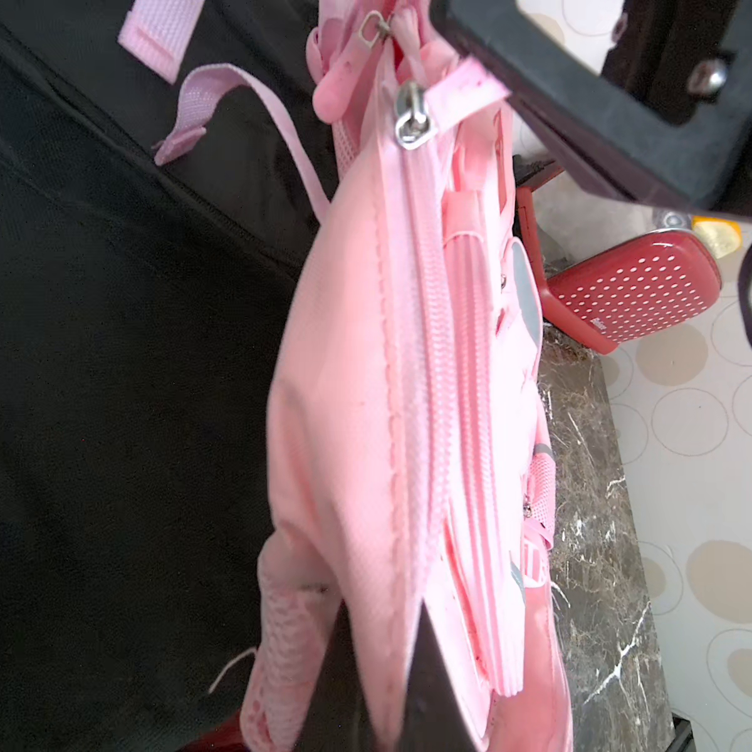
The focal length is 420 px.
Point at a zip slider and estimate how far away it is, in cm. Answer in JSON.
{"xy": [412, 126], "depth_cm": 8.6}
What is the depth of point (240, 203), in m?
0.213
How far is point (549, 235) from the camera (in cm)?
56.7
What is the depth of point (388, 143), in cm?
8.6
